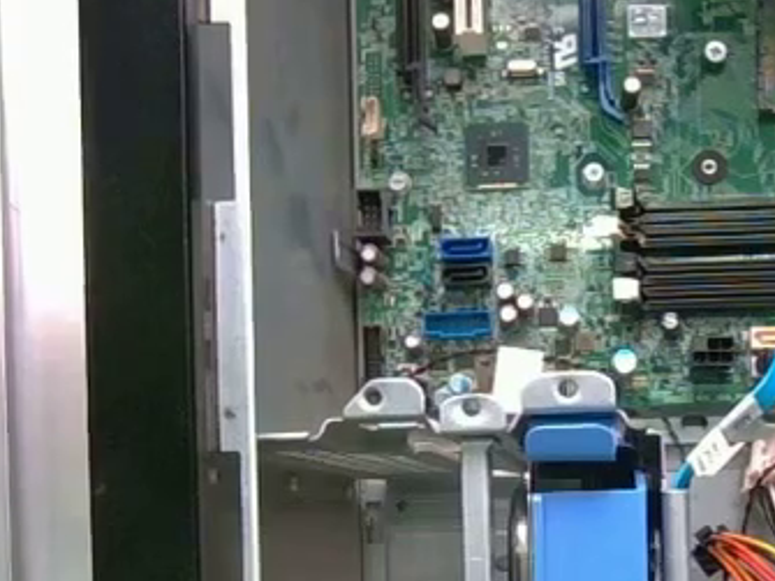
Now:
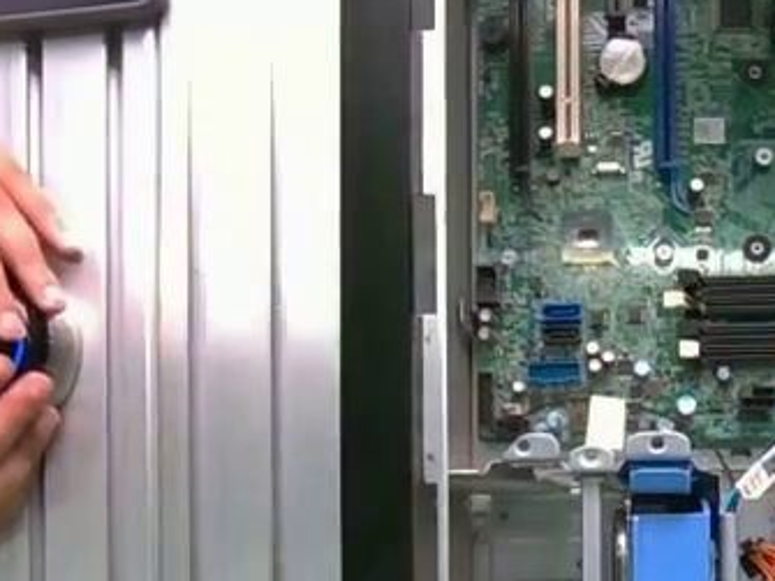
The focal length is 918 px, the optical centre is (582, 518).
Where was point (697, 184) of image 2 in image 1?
[632, 84]
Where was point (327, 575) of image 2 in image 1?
hidden
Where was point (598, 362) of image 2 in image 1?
[512, 309]
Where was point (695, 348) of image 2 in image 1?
[633, 289]
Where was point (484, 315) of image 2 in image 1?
[368, 253]
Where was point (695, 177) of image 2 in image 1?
[630, 76]
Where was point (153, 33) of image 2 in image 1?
out of view
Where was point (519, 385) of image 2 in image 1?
[414, 341]
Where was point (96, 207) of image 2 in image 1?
out of view
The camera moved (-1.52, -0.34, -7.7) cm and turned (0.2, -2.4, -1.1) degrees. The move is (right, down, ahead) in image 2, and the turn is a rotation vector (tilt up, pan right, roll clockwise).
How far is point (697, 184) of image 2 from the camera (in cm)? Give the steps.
Match in image 1: (632, 84)
Lens distortion: small
Corrected for the turn = (632, 84) rotated by (-0.2, 2.4, 1.1) degrees = (679, 88)
Shift in y = 88 - 184 = -96 px
Pixels from centre = 88 - 518 = -430 px
Depth = (focal length * move down - pixels from centre * move ahead) / shift = (918 * (-0.34) - (-430) * (-7.7)) / (-96) = (-312.12 - 3311) / (-96) = -3623.12 / (-96) = 37.7 cm
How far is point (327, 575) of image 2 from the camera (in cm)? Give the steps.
Match in image 1: hidden, so can't triangulate
Depth ~ 41.5 cm
